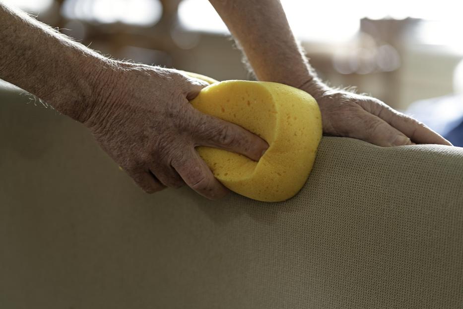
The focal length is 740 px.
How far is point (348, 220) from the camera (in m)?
0.636
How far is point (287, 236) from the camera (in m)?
0.671
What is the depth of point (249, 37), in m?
0.797
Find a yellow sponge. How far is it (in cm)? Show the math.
Pixel: (271, 124)
Edges: (231, 81), (296, 193)
Size in the image = √((296 - 231)² + (193 - 81)²) = 129 px
Physical size ≈ 11.5 cm
Depth = focal length · physical size / size in the image = 740 · 11.5 / 129 = 66.0 cm
